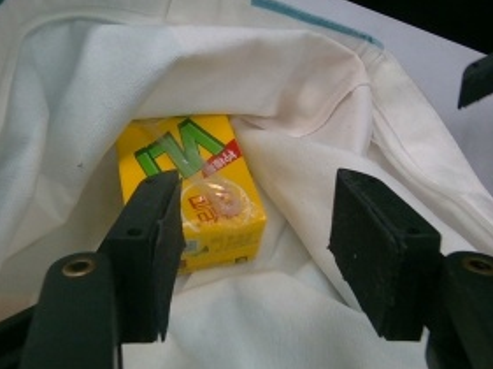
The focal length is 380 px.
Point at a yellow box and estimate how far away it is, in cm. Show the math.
Location: (188, 144)
Edges: (178, 119), (205, 266)
Apparent size = √((205 − 178)² + (266 − 119)²) = 149 px
Real size ≈ 8.1 cm
Depth = focal length × real size / apparent size = 380 × 8.1 / 149 = 20.7 cm
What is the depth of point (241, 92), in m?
0.220
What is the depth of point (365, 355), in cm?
15.8
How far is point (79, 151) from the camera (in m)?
0.179
